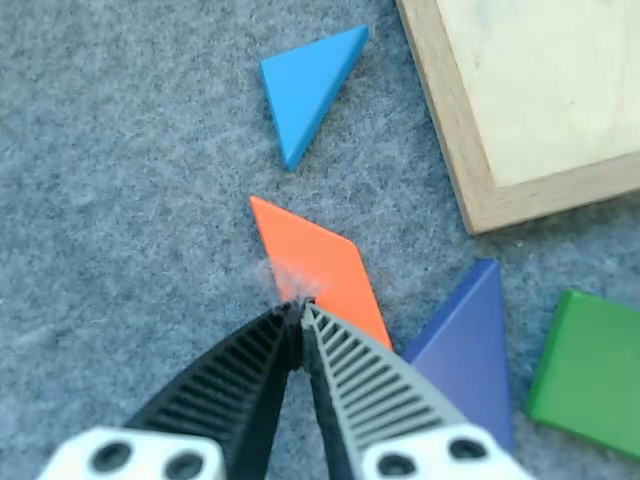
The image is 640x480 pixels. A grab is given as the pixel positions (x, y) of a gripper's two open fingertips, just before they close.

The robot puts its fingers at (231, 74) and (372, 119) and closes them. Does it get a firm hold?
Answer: Yes

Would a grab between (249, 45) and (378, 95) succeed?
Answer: Yes

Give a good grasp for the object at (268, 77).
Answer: [[237, 59], [365, 123]]

